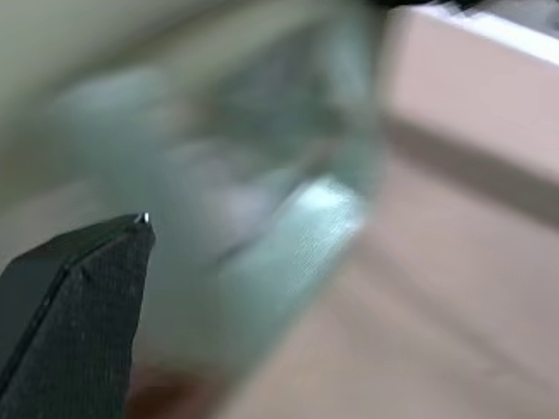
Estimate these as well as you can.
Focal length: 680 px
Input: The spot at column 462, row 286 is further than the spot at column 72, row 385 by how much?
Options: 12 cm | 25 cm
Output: 25 cm
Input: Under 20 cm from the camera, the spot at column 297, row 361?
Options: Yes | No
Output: No
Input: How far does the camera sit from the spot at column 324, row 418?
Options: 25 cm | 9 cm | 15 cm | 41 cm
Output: 25 cm
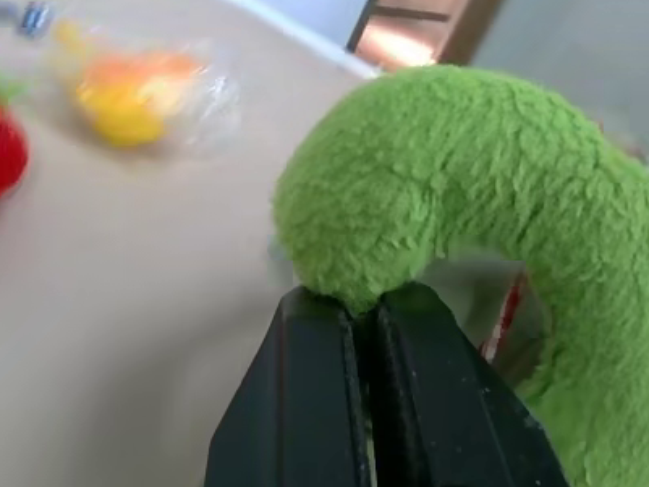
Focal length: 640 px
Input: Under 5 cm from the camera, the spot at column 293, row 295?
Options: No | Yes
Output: No
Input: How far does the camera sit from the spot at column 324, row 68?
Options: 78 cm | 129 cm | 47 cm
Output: 78 cm
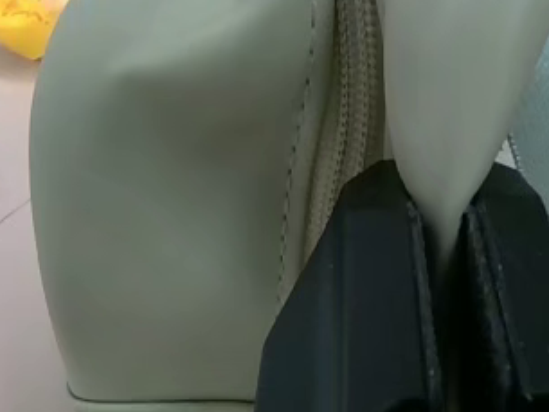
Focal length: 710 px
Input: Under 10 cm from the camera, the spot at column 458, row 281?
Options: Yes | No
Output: Yes
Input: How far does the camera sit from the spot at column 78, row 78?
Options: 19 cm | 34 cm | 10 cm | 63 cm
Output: 10 cm
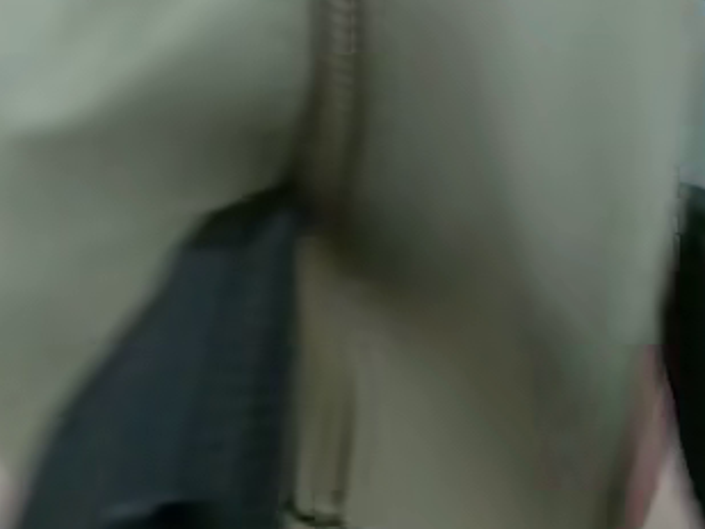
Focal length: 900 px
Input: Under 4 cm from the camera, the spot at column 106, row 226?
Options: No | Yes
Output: No
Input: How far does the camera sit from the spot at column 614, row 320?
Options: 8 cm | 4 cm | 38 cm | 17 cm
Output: 8 cm
